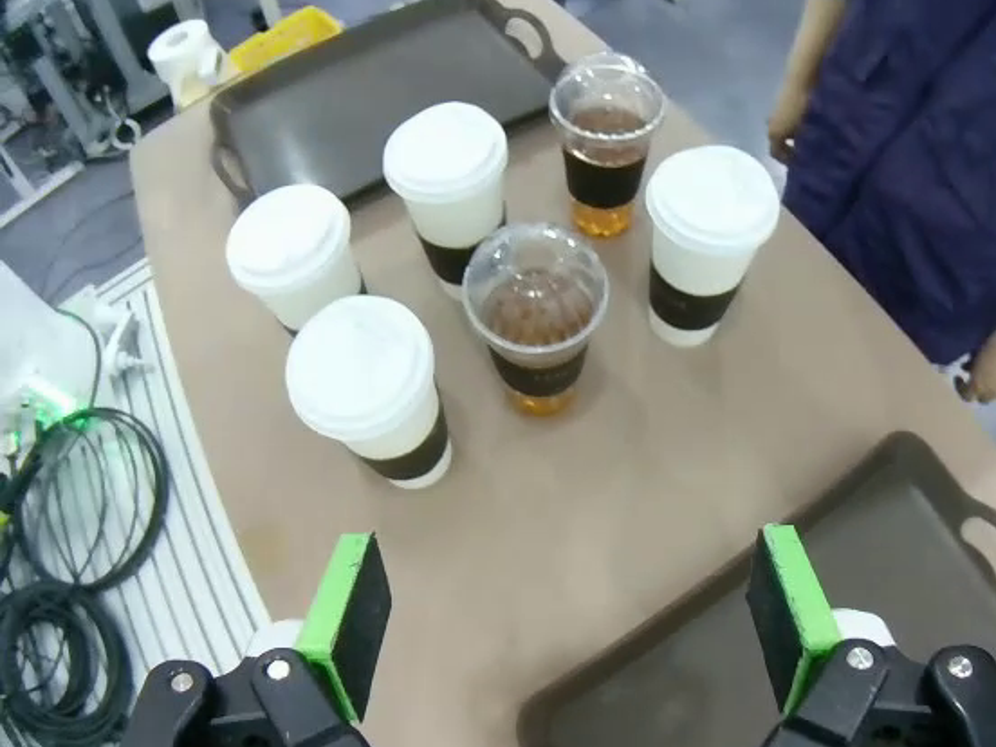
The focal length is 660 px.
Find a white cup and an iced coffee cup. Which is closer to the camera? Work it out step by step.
White cup: at (358, 370), depth ≈ 35.5 cm
Iced coffee cup: at (607, 105), depth ≈ 46.5 cm
Compare the depths: 35.5 < 46.5
Answer: white cup
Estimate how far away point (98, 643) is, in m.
0.531
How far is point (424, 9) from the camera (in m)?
0.760
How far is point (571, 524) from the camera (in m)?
0.483
